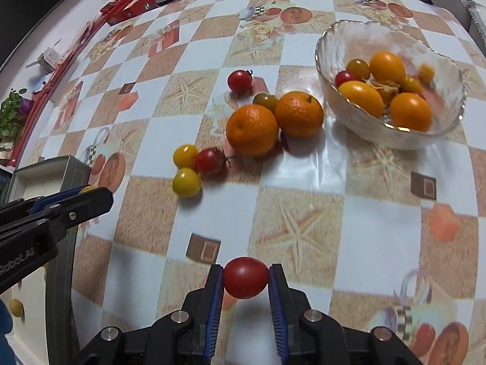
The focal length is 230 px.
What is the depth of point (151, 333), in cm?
6.4
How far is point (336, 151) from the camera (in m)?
0.164
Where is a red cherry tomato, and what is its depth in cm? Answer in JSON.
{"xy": [245, 275], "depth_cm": 11.0}
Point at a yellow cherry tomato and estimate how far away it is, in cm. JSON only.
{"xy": [185, 153], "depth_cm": 17.4}
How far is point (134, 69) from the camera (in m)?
0.263
